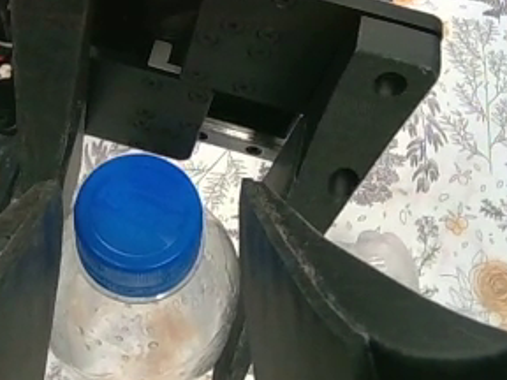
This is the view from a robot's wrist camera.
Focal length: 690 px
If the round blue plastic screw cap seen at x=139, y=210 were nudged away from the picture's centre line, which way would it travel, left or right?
Left
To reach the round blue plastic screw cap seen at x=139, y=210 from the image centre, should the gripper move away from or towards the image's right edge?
Away from
